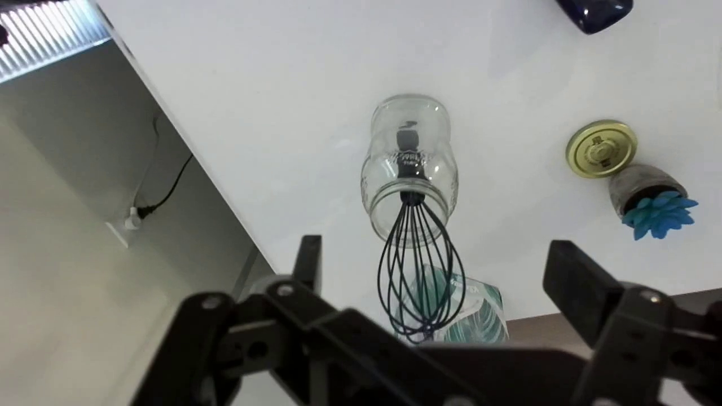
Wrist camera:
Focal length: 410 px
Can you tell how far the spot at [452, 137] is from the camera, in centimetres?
46 cm
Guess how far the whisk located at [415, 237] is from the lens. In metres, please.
0.33 m
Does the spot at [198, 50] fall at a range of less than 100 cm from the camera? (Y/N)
Y
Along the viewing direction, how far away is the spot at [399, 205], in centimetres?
33 cm
